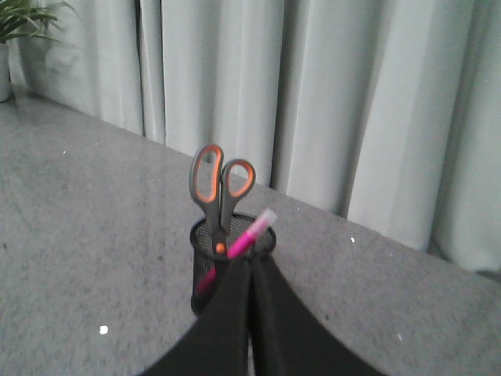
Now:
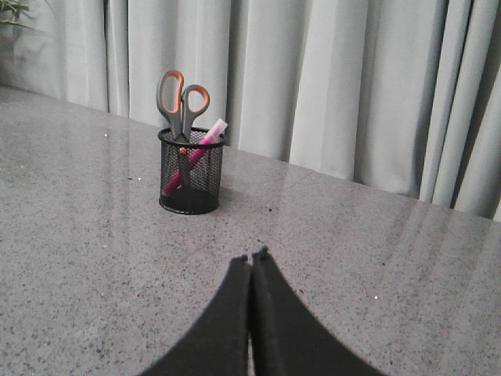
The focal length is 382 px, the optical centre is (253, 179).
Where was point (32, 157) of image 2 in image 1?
[54, 223]
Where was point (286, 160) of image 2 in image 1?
[343, 215]
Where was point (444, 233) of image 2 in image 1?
out of view
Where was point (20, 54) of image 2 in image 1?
[52, 66]
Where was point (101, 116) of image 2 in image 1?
[135, 144]
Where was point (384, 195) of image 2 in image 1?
[472, 283]
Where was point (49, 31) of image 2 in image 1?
[80, 43]
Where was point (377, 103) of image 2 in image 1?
[468, 161]
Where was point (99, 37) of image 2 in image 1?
[131, 55]
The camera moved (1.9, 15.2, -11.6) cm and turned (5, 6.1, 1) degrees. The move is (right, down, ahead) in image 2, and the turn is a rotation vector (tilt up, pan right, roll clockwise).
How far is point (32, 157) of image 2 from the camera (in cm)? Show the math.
Same point in image 1: (54, 223)
Lens distortion: small
Without the rotation = (54, 223) rotated by (-5, -6.1, -1) degrees = (-3, 265)
Shift in y = 265 - 157 = 108 px
Pixels from centre = 265 - 179 = 86 px
Depth = (focal length · move down - pixels from centre · move ahead) / shift = (382 · 15.2 - 86 · (-11.6)) / 108 = (5806.4 - (-997.6)) / 108 = 6804 / 108 = 63.0 cm
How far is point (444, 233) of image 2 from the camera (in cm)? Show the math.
Same point in image 1: out of view, so can't triangulate
Depth ≈ 53.6 cm
